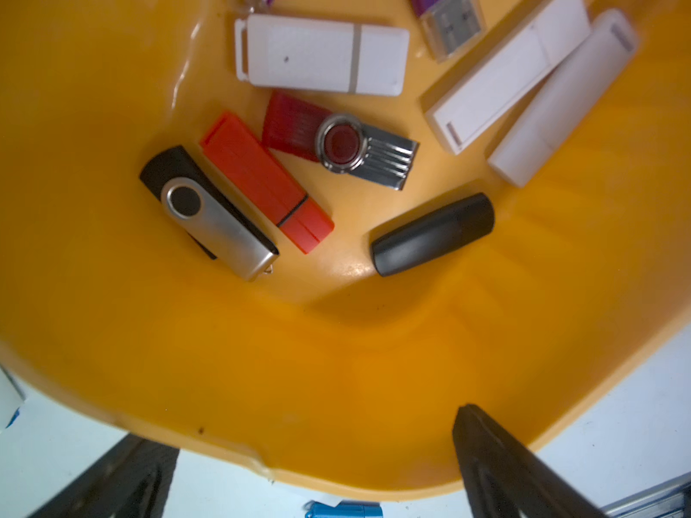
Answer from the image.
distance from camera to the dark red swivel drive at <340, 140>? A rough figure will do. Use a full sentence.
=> The dark red swivel drive at <340, 140> sits 4 inches from the camera.
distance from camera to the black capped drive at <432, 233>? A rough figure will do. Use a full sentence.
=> The black capped drive at <432, 233> sits 5 inches from the camera.
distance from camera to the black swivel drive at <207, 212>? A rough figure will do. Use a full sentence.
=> The black swivel drive at <207, 212> sits 4 inches from the camera.
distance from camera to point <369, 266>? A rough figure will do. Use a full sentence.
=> Point <369, 266> sits 5 inches from the camera.
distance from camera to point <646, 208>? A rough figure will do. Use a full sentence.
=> Point <646, 208> sits 4 inches from the camera.
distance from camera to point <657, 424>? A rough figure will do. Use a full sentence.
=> Point <657, 424> sits 9 inches from the camera.
